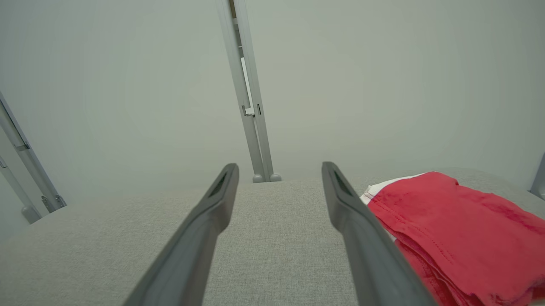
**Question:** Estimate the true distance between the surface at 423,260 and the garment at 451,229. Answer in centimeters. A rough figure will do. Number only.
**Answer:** 5

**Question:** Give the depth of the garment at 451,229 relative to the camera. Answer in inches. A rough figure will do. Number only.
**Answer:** 8

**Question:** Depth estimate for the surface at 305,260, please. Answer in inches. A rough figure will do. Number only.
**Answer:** 10

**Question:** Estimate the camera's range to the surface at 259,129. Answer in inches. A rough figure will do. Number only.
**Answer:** 29

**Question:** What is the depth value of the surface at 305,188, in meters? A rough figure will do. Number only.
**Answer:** 0.43

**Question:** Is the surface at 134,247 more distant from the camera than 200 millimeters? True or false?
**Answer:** true

